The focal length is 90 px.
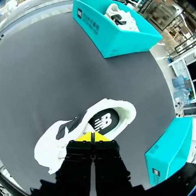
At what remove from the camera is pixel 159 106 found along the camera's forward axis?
1.067 ft

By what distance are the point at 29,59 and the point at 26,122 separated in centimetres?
23.6

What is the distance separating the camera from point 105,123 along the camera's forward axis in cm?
21.2

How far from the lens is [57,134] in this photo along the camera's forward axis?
0.172 m

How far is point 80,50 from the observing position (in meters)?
0.279

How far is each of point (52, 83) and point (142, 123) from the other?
0.348 metres

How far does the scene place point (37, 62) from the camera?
0.235 m

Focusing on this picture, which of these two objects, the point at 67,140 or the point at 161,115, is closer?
the point at 67,140

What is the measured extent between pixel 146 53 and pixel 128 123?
0.409 metres

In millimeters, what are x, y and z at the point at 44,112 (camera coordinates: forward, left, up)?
(217, 159, -41)

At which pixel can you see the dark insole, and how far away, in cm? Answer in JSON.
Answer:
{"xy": [105, 121], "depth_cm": 21.3}

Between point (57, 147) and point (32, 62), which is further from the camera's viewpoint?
point (32, 62)

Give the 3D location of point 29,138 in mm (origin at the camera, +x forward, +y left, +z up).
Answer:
(187, 217, -130)

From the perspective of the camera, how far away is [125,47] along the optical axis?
0.853 ft

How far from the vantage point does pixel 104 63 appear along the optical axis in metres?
0.290

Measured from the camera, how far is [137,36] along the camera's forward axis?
0.660 feet

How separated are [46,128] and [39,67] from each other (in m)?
0.205

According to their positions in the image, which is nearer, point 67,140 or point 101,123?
point 67,140
